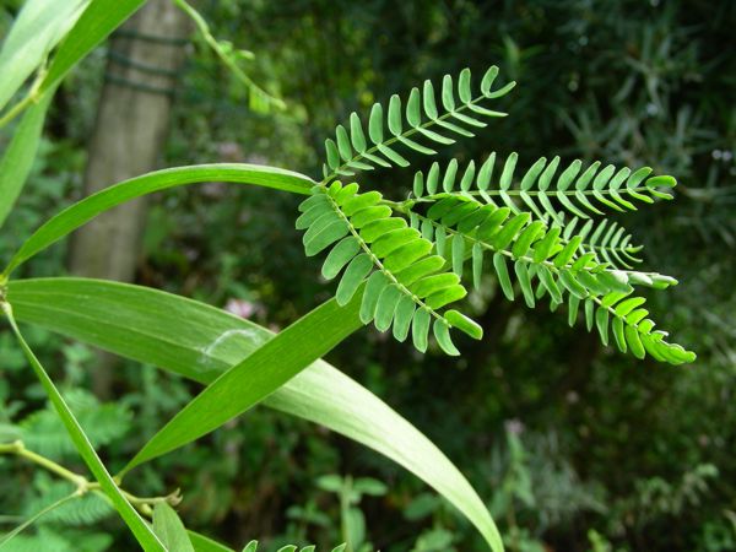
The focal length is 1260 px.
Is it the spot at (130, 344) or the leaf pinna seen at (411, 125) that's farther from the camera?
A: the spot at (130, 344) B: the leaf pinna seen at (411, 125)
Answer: A
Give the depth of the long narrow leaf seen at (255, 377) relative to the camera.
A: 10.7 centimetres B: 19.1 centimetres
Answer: B
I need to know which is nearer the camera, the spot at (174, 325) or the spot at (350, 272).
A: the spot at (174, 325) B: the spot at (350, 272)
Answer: B
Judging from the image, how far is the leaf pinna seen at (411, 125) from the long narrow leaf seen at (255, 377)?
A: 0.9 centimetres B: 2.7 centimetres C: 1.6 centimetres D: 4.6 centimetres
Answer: D
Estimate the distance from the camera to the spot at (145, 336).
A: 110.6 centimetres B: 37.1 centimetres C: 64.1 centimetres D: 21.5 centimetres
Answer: D
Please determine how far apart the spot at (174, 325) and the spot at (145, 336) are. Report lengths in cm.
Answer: 0.6 centimetres.
